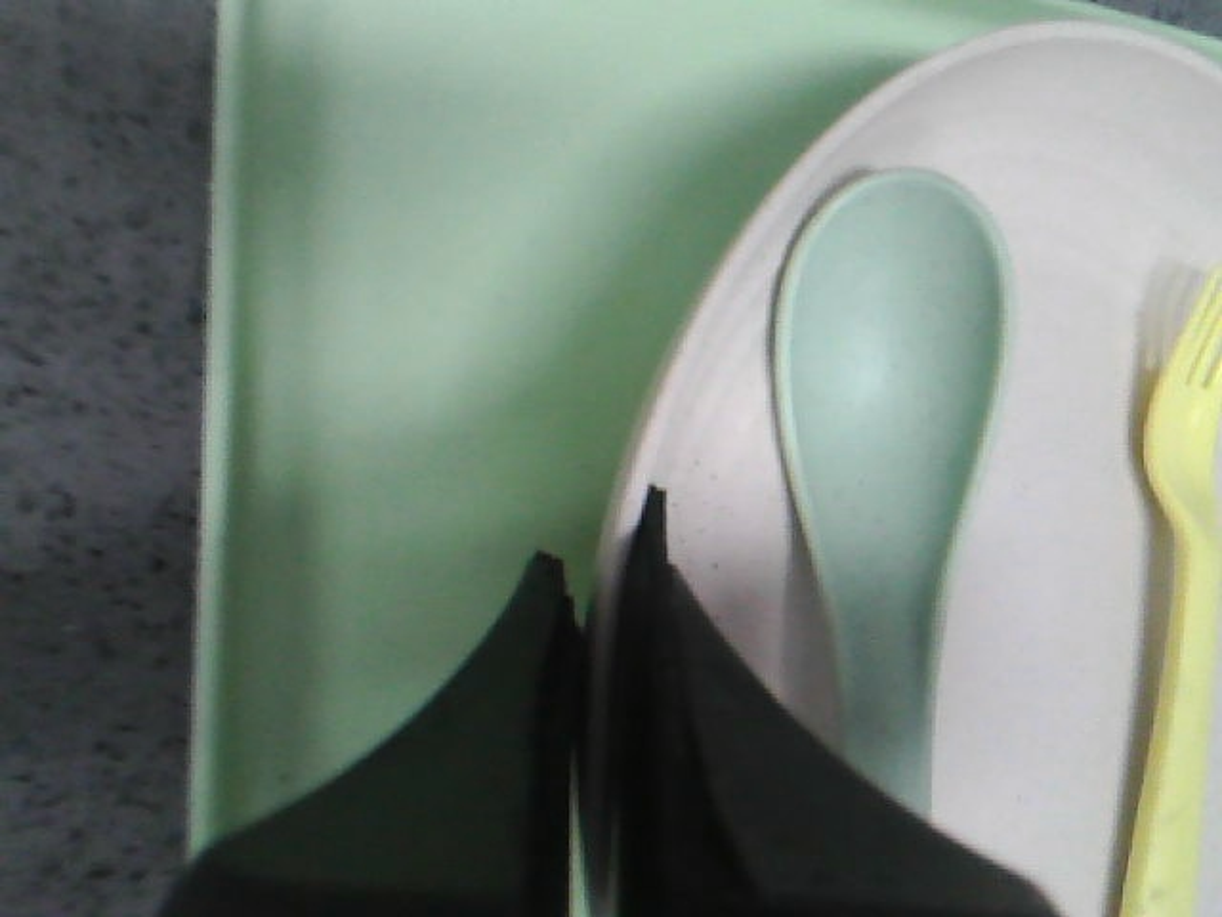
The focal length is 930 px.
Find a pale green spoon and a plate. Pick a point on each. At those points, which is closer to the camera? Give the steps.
Pale green spoon: pixel (888, 438), depth ≈ 17.9 cm
Plate: pixel (1091, 629), depth ≈ 20.6 cm
Compare the depths: 17.9 < 20.6
Answer: pale green spoon
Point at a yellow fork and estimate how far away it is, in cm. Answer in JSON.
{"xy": [1177, 629], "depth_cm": 21.3}
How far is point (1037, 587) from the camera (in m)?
0.199
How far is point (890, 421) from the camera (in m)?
0.180
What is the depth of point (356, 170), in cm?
15.3
